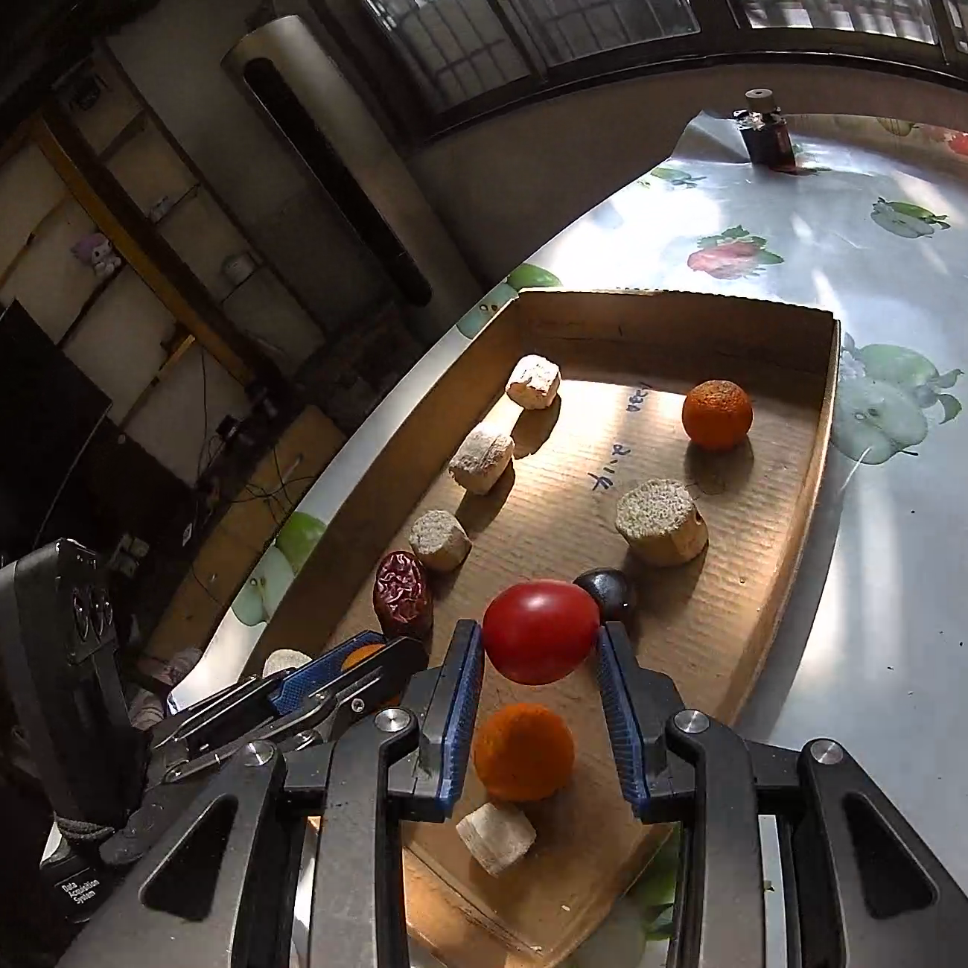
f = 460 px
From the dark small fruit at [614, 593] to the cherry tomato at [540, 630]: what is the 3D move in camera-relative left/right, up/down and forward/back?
Left 27mm, down 1mm, back 47mm

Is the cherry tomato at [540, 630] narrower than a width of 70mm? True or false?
True

